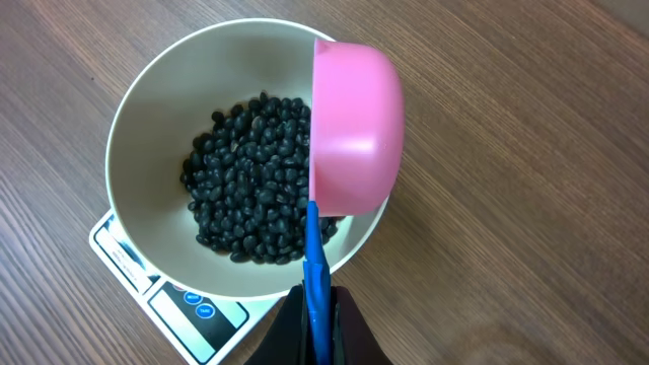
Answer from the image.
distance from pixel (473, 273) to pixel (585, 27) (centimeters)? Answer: Approximately 24.9 centimeters.
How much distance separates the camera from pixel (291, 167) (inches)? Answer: Maybe 8.8 inches.
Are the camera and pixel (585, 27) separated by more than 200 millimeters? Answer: Yes
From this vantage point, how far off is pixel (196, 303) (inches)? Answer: Its depth is about 9.9 inches.
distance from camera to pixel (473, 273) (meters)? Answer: Roughly 0.264 meters from the viewpoint.
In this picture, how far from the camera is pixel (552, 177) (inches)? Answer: Looks like 10.8 inches.
